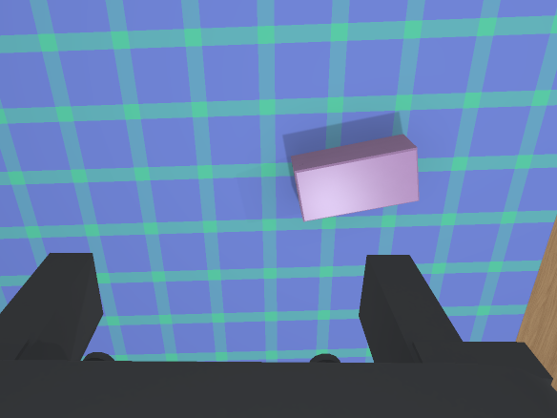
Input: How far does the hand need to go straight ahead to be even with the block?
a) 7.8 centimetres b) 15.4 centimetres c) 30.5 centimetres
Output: b
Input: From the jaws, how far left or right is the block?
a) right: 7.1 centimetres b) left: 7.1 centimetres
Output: a
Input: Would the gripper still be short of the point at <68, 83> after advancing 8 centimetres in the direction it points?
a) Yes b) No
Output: a
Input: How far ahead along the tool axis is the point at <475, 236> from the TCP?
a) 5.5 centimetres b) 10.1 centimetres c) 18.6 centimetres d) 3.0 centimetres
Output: c
